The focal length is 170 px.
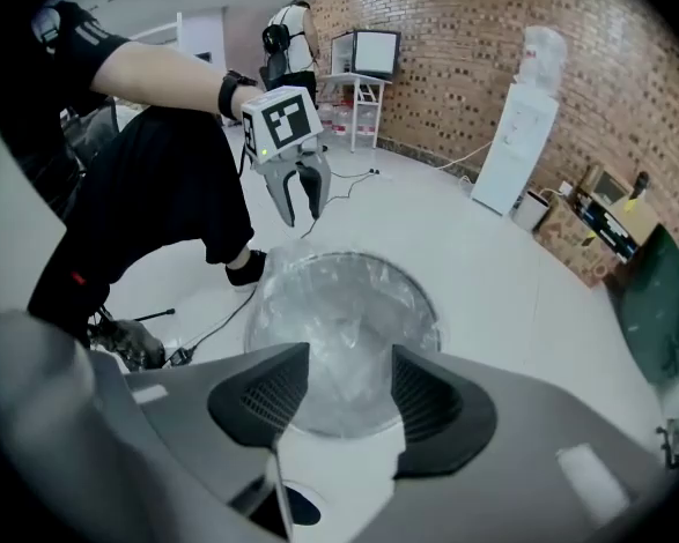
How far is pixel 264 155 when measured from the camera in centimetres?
17.6

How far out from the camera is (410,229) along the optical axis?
0.79m

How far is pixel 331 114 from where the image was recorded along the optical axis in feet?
5.63

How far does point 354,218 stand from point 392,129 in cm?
156.6

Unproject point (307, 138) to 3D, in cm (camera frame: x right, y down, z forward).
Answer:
(-4.5, -17.3, 19.1)

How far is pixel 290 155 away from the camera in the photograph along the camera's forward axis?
0.685 feet

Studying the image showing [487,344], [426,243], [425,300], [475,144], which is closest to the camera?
[425,300]

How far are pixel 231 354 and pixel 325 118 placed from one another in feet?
8.60

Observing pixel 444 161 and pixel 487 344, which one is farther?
pixel 444 161

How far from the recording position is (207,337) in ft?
1.56

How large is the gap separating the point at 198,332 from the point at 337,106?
228.2cm

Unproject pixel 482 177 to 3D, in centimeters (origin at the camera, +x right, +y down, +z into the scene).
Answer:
(98.2, -64.2, 88.1)

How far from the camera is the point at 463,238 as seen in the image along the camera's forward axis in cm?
75.8

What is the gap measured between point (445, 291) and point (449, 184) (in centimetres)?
111.9

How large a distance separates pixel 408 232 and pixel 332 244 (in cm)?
36.9

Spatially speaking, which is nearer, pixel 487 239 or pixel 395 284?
pixel 395 284

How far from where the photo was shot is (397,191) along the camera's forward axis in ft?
3.41

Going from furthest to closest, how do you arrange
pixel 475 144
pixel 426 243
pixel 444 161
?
pixel 444 161
pixel 475 144
pixel 426 243

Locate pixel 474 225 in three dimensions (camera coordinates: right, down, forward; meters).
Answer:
(0.788, -0.260, 0.832)

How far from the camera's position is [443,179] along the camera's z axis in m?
1.23

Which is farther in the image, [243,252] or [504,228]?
[504,228]

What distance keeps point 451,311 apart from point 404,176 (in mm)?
1132

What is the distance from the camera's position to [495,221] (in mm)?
876
